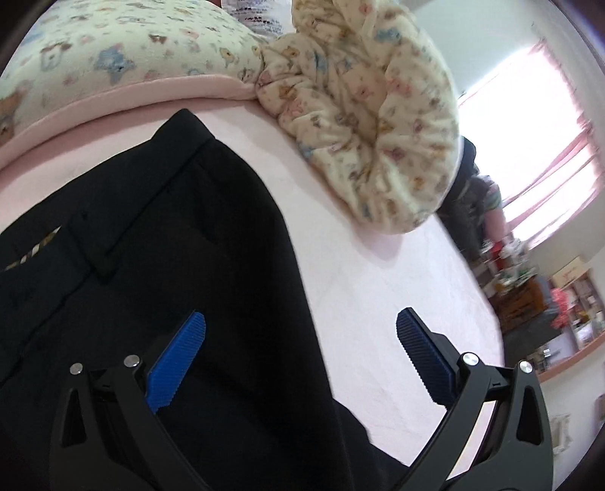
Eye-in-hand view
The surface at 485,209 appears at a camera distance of 1131 mm.
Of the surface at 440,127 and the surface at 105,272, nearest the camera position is the surface at 105,272.
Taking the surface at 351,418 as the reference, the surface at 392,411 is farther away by 40 mm.
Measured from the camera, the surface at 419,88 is 254 mm away.
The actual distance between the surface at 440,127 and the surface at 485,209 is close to 1283 mm.
